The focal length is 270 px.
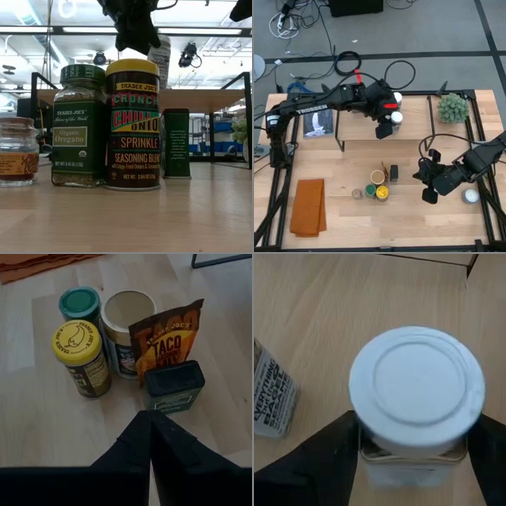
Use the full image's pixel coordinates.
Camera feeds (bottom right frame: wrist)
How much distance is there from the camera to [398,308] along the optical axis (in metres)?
0.22

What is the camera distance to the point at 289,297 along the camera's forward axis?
0.747 feet

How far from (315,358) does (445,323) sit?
0.11 m

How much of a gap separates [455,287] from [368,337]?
0.292ft

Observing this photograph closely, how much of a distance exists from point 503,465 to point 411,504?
11.8 centimetres

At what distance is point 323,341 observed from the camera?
8.46 inches

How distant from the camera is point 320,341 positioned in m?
0.21

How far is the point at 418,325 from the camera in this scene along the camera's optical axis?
0.22 meters

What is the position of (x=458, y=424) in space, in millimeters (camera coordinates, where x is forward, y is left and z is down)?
(79, -23, 13)

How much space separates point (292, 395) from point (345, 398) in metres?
0.04

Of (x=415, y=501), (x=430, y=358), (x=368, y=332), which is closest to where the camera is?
(x=430, y=358)

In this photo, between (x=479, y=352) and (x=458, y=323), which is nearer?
(x=458, y=323)

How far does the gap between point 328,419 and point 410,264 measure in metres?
0.15

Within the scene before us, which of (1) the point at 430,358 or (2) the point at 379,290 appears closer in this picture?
(1) the point at 430,358

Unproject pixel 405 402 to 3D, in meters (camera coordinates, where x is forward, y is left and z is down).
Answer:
(0.080, -0.008, 0.006)

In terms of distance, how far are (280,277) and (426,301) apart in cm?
12.7

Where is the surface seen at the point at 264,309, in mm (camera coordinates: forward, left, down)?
(224, 95, -58)

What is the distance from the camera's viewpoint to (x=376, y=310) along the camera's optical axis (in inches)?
8.80

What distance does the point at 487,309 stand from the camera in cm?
39.3

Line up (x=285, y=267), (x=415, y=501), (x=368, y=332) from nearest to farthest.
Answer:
(x=415, y=501)
(x=368, y=332)
(x=285, y=267)

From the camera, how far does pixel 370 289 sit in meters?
0.23

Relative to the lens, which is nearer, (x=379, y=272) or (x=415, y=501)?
(x=415, y=501)

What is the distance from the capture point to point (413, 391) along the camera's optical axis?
0.267ft
